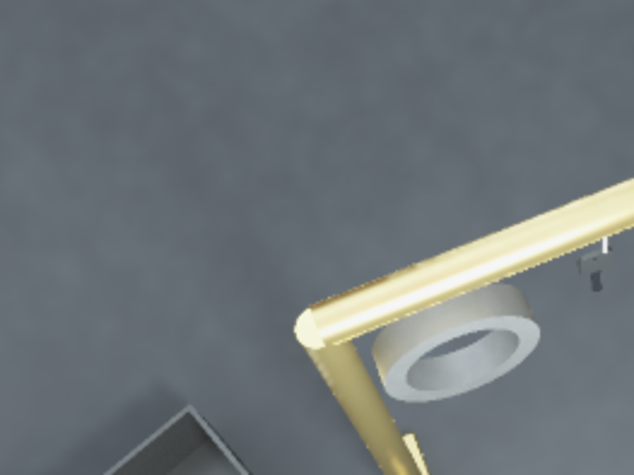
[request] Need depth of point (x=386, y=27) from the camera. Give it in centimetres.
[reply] 134.1
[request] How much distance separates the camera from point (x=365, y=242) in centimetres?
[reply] 122.0
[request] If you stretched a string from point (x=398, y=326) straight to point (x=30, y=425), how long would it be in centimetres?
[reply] 61.3
